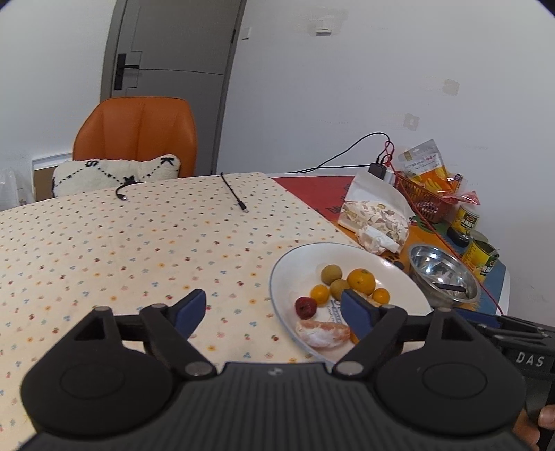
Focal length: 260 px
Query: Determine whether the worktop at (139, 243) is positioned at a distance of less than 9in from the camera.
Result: No
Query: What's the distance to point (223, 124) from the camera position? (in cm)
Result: 172.6cm
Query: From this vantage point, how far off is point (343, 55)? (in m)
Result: 0.871m
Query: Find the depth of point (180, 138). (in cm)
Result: 78.8cm
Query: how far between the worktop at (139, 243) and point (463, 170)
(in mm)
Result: 863mm
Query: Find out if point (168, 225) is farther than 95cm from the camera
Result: No
